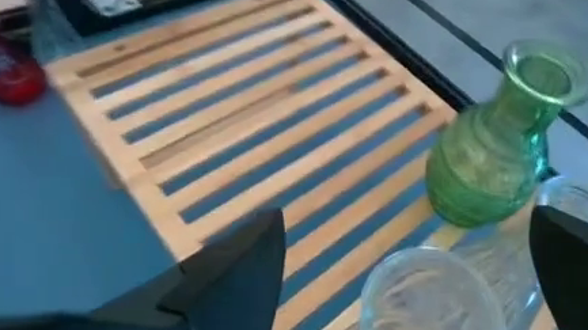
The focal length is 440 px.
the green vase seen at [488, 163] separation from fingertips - 0.172m
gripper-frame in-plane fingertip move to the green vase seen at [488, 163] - right 0.066m, then down 0.041m
